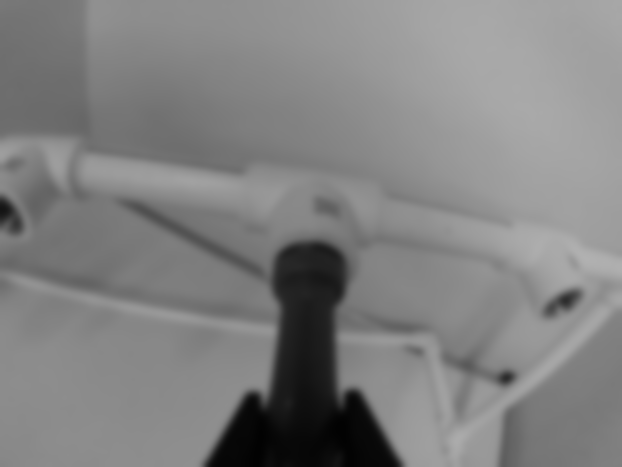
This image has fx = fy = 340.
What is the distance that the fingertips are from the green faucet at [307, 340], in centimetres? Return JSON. {"estimate_cm": 2.0}
